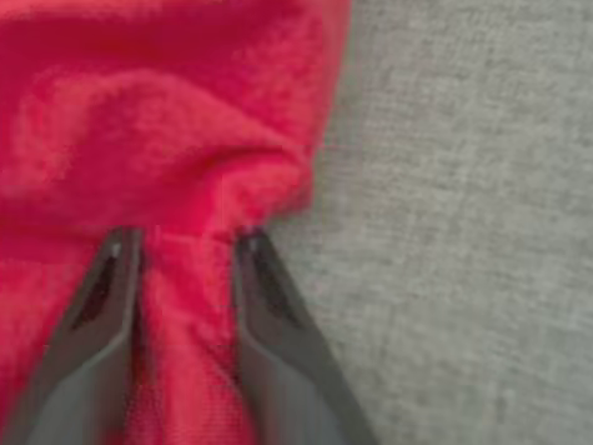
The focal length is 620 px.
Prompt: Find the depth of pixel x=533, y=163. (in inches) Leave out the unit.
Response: 4.0

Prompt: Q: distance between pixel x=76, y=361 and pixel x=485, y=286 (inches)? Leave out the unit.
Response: 2.2

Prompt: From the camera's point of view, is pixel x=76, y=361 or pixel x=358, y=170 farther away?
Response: pixel x=358, y=170

